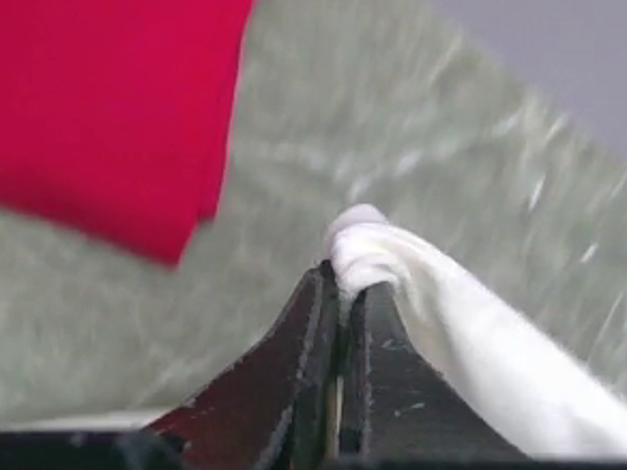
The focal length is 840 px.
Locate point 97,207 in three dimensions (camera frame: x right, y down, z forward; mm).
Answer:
(-106, -14, 426)

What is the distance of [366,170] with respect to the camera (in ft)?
1.74

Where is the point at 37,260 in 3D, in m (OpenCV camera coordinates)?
(-0.136, 0.012, 0.430)

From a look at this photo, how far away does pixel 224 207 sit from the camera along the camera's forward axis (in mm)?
481

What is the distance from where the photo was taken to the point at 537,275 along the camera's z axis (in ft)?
1.87

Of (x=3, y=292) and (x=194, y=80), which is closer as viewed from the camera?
(x=3, y=292)

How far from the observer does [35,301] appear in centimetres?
42.5

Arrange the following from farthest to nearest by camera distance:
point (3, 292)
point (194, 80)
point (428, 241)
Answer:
1. point (428, 241)
2. point (194, 80)
3. point (3, 292)

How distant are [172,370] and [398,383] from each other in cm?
36.5

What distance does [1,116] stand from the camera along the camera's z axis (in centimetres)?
41.1

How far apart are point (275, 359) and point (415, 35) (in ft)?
1.64

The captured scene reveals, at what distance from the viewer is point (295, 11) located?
1.752 feet

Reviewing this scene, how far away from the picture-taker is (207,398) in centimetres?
9.3

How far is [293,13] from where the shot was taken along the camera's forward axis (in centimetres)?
53.3

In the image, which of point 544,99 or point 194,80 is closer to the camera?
point 194,80

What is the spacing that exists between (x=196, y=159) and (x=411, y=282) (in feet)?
1.03

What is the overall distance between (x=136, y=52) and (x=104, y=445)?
43.4cm

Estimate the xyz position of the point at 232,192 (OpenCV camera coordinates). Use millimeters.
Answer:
(-45, -25, 485)

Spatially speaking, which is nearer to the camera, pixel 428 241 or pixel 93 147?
pixel 93 147

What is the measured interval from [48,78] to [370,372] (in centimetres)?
36.7

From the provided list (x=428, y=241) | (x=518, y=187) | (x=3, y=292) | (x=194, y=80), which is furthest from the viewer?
(x=518, y=187)

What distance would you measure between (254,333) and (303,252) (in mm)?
57

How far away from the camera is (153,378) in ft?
1.45
